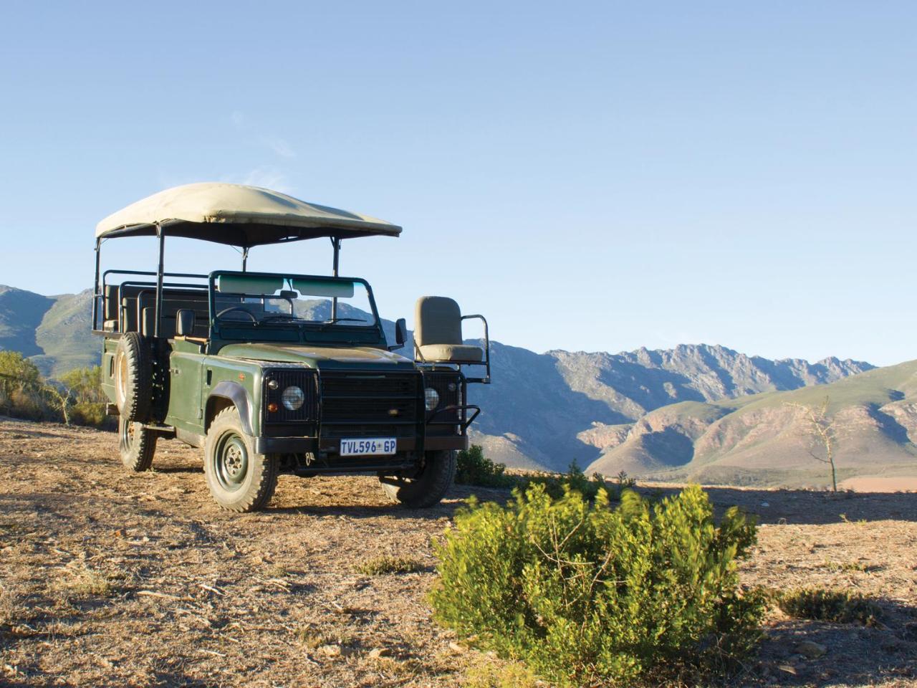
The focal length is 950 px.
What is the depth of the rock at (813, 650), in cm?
495.7
